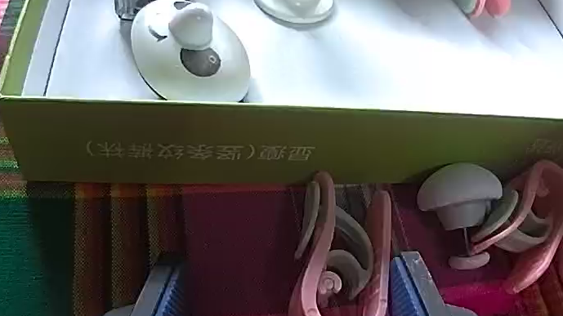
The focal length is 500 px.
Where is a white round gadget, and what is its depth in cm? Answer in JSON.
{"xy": [190, 55], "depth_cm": 14.4}
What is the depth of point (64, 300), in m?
0.116
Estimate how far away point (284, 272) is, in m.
0.134
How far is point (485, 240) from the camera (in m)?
0.133
